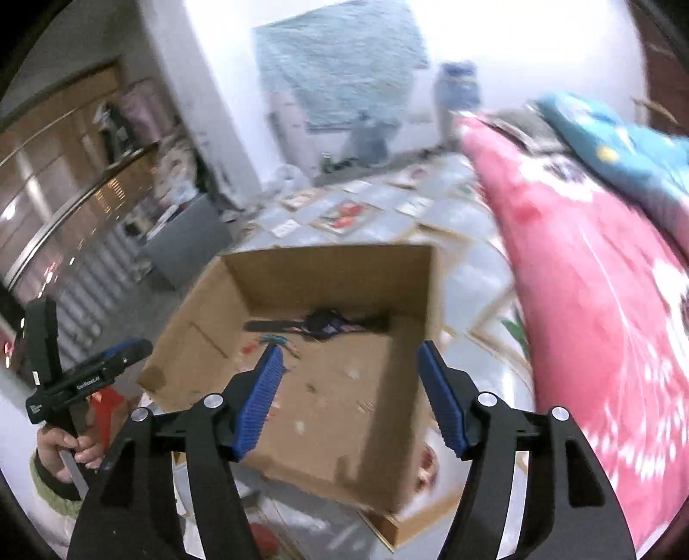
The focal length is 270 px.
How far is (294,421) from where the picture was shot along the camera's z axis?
26.7cm

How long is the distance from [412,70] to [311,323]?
2049 millimetres

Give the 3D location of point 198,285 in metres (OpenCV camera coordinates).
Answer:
(-0.207, 0.003, 0.314)

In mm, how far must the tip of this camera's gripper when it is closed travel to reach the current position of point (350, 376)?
176

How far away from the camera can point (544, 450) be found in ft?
0.169

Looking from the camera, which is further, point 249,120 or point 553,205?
point 249,120

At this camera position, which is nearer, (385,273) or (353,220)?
(385,273)

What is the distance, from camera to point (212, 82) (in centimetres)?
122.6

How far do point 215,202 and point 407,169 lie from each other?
1.815 meters

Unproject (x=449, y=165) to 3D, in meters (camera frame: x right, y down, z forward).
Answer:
(0.227, -0.275, 0.544)

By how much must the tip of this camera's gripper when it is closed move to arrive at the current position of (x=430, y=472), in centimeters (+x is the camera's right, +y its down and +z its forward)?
(7.1, 13.7, 6.1)

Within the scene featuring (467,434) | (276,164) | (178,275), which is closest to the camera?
(467,434)

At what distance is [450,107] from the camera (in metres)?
1.556

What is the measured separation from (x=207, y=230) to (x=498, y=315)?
174.8 centimetres

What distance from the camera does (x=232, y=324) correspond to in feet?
1.224

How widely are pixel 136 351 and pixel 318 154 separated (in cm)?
221.6

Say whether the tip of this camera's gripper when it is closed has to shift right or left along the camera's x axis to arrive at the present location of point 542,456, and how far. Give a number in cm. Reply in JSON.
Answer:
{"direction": "right", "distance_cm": 5.6}

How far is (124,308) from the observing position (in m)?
1.638

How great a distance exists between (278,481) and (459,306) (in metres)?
0.292

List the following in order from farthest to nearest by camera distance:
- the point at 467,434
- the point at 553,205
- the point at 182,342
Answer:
the point at 553,205 → the point at 182,342 → the point at 467,434

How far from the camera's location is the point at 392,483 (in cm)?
19.6

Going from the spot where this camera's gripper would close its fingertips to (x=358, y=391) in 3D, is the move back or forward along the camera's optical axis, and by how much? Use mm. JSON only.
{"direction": "forward", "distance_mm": 145}

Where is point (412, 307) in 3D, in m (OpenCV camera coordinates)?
(0.073, 0.029, 0.313)

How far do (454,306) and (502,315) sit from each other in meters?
0.061

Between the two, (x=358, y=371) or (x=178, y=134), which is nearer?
(x=358, y=371)

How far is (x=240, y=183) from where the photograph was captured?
1.841 m

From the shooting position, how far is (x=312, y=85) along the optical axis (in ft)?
5.481
